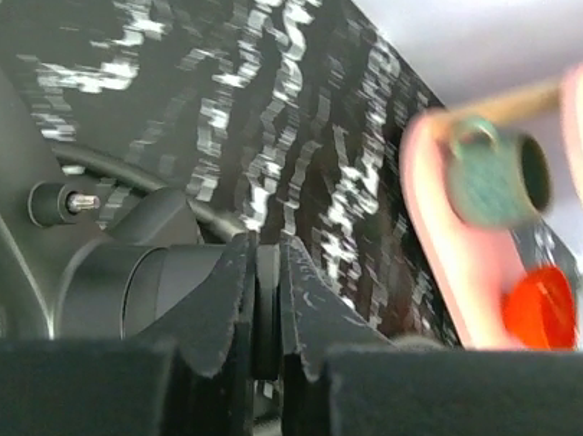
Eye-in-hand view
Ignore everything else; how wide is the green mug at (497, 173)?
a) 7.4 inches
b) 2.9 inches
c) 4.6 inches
c)
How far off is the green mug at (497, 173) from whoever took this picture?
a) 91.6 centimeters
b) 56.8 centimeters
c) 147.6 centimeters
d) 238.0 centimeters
b)
